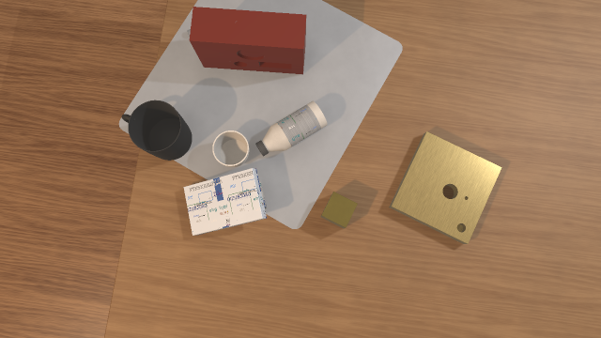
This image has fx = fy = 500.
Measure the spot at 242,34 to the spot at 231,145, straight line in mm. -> ~224 millimeters
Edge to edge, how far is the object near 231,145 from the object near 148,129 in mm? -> ~52 millimeters
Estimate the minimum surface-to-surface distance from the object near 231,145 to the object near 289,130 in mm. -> ~14 millimeters
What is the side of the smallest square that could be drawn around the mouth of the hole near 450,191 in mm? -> ~30 millimeters
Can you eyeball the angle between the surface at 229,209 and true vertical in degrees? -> ~71°
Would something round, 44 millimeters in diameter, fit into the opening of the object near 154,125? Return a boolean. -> true
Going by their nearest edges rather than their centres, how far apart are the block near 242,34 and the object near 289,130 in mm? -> ~69 millimeters
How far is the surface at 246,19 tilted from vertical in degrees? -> ~90°
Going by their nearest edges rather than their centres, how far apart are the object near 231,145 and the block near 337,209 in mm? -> ~178 millimeters
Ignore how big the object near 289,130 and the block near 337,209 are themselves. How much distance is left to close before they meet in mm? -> ~119 millimeters
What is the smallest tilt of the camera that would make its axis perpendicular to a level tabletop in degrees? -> ~9°
